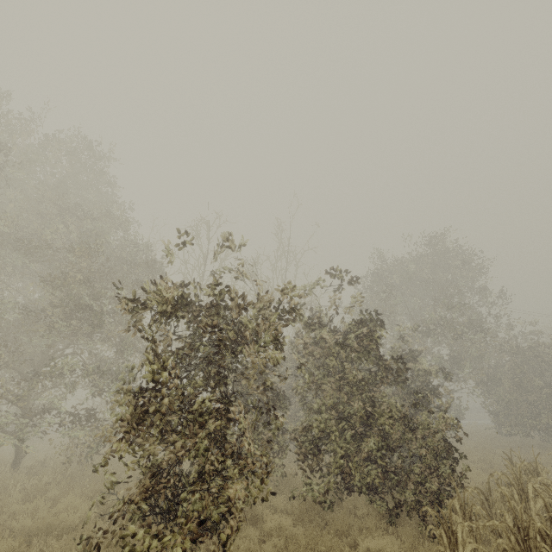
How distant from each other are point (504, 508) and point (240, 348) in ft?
23.1

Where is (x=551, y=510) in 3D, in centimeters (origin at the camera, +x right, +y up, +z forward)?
(528, -448, 529)

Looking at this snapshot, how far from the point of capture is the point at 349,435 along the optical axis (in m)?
6.59

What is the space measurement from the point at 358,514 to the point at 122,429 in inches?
260

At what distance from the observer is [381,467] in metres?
7.07

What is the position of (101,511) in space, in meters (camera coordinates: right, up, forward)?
(-4.74, -6.37, 7.48)

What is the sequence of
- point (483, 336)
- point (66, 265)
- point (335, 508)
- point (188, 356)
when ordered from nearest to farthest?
point (188, 356)
point (335, 508)
point (66, 265)
point (483, 336)

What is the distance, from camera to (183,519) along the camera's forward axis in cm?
363

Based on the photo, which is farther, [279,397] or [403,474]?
[279,397]

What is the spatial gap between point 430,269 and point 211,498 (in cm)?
1969

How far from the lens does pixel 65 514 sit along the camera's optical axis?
6.59 m

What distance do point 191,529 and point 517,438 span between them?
2547 cm

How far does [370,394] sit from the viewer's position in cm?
710

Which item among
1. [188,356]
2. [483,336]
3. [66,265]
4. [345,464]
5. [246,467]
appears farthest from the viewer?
[483,336]

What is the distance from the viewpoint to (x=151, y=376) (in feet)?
11.8

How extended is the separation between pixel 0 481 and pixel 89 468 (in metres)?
3.15

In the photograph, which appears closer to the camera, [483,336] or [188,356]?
[188,356]

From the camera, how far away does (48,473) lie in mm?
10094

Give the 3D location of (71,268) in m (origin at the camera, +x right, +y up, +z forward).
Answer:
(-7.83, 0.28, 10.55)

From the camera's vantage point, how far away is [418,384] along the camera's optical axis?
1207 cm

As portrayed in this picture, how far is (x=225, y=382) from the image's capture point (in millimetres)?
4922

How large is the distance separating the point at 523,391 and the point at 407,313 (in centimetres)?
740

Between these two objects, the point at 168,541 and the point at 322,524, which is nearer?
the point at 168,541
